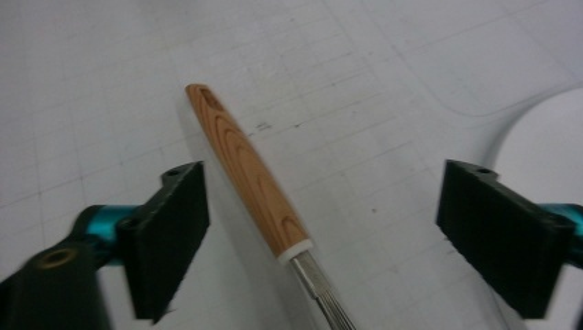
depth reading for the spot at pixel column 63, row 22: 0.227 metres
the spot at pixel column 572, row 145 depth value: 0.169 metres
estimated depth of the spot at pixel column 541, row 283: 0.065 metres
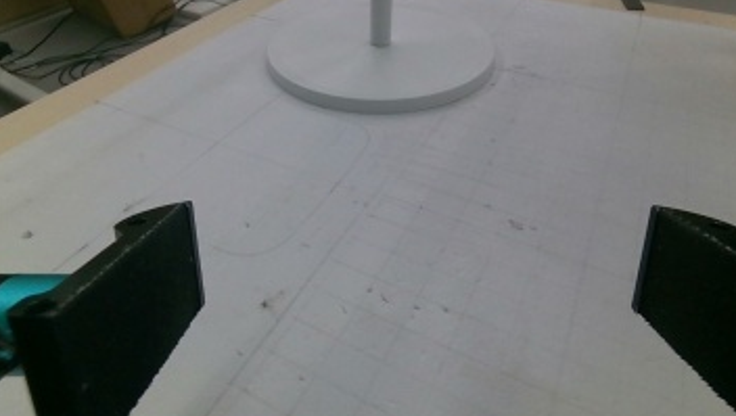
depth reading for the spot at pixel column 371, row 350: 0.210 metres
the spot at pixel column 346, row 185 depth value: 0.293 metres
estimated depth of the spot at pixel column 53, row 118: 0.360 metres
